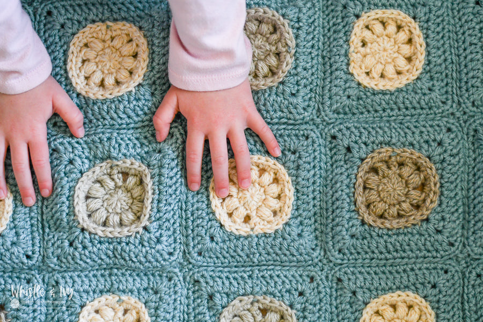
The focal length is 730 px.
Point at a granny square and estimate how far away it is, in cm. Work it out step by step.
Location: (399, 239)
Endpoints: (343, 261), (447, 119)
Apparent size = √((447 − 343)² + (261 − 119)²) = 176 px
Real size ≈ 17.0 cm
Depth = focal length × real size ÷ apparent size = 730 × 17.0 ÷ 176 = 70.5 cm
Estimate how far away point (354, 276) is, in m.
0.702
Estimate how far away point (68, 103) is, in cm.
69.7
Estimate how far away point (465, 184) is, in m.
0.705
